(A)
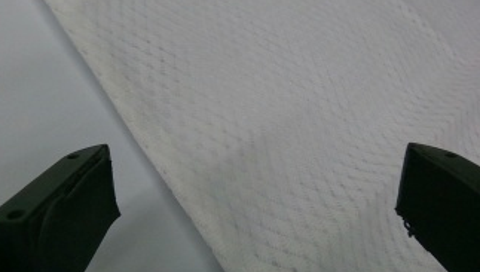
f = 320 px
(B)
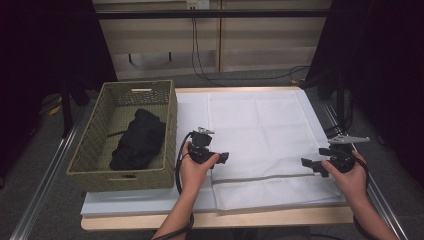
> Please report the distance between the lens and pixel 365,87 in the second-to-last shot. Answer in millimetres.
183 mm
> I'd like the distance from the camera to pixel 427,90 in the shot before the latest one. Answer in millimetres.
194 mm
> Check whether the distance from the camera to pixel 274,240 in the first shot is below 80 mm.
No
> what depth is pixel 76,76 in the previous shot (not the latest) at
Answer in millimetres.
140 mm
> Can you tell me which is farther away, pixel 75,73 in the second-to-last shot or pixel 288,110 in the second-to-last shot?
Pixel 288,110 in the second-to-last shot
